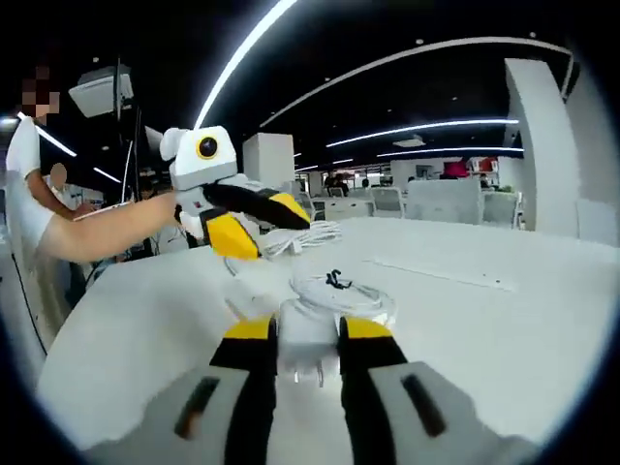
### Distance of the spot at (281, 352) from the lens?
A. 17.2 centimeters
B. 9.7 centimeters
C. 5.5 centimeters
B

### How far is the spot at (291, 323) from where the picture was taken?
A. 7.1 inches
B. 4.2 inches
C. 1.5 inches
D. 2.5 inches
B

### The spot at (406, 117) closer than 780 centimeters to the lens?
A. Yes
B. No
A

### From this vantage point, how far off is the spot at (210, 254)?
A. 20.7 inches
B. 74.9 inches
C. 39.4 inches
A

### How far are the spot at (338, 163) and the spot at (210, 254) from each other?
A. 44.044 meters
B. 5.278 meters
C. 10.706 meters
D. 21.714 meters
B

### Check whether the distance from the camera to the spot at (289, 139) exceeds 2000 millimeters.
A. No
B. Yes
B

